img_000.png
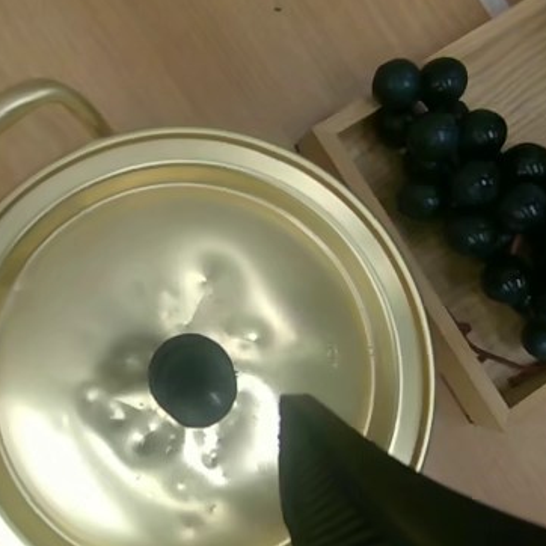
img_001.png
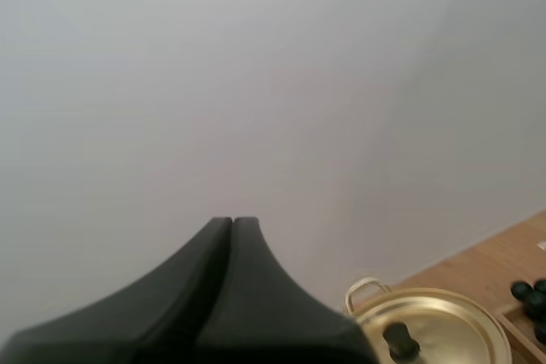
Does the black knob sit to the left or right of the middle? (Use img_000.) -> Left.
